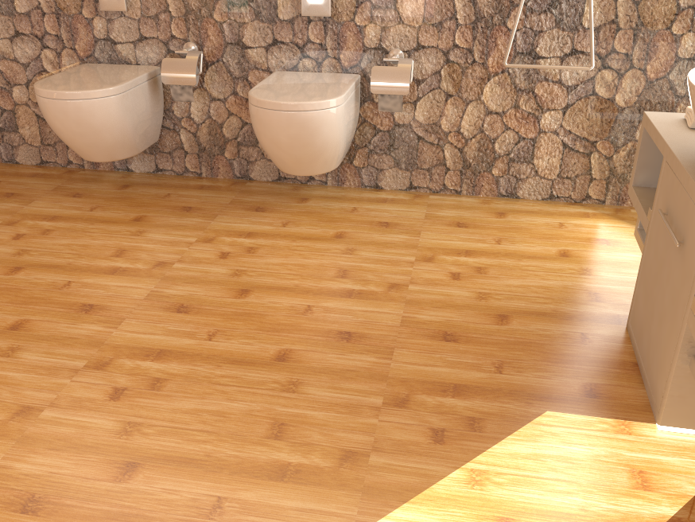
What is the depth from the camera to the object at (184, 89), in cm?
297.2
